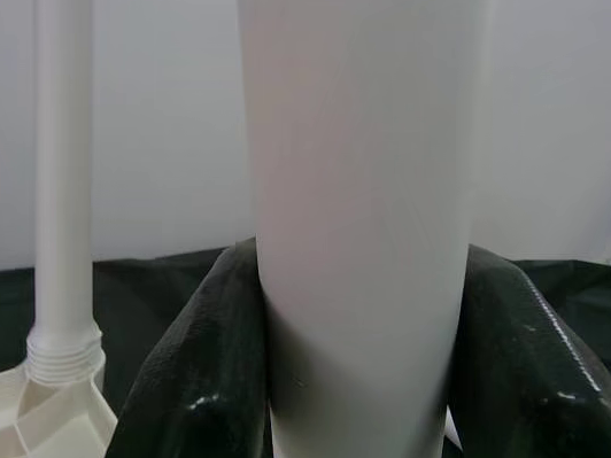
What's the camera's distance to the spot at 340,447? approximately 74 mm
How far back from the lens is the spot at 347,365? approximately 67 mm
How far away does the upright white leg seen at 361,187 sit from the point where this was shot? approximately 60 mm
Please tell me the depth of the spot at 295,445 as seen from the camera. approximately 78 mm
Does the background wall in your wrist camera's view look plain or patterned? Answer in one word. Plain
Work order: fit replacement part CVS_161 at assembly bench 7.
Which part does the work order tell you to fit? CVS_161
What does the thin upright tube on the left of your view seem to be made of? White plastic
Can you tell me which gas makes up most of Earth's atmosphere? Nitrogen
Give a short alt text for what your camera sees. White cylinder between dark gripper fingers
